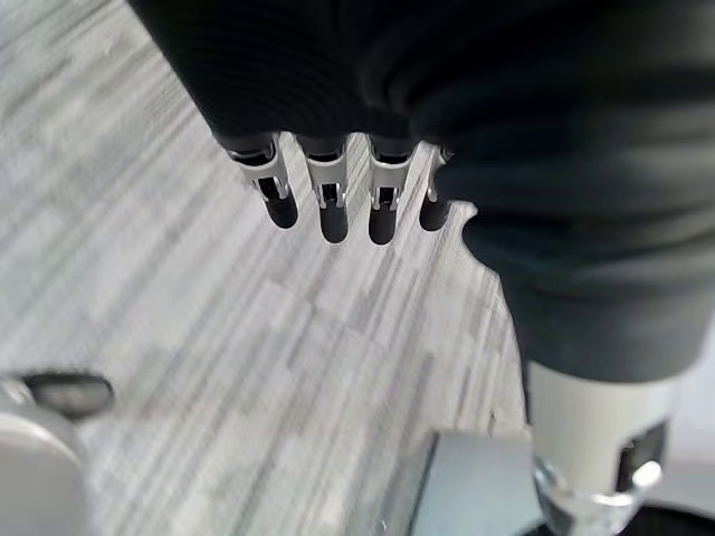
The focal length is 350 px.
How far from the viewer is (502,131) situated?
51mm

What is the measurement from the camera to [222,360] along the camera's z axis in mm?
551

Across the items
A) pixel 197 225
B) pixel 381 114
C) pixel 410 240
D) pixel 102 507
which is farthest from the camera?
pixel 410 240

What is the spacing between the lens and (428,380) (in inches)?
29.70

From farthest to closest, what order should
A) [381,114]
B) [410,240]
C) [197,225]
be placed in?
[410,240] > [197,225] > [381,114]

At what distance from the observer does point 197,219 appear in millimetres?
574

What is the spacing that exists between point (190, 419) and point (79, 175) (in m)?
0.392

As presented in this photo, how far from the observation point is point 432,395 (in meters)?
0.751

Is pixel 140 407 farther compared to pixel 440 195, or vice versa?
pixel 140 407

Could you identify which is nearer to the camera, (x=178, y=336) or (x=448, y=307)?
(x=178, y=336)

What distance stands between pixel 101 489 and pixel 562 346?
59.4 cm

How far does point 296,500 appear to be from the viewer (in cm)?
56.5

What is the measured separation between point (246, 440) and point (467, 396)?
19.43 inches

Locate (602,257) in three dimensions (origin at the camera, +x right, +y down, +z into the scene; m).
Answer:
(0.036, -0.005, 0.053)

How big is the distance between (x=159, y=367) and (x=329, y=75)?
55.4 cm

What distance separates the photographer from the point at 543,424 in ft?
0.255

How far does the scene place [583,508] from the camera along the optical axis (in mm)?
82

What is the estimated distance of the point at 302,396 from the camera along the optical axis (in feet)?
1.971

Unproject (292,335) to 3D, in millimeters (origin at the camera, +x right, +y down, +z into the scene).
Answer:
(-129, 81, 614)

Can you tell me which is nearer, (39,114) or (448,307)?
(39,114)

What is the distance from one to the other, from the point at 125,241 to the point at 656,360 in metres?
0.621

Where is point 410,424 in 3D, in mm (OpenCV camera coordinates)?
(91, 273, 705)

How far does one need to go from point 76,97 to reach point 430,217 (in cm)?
63.9
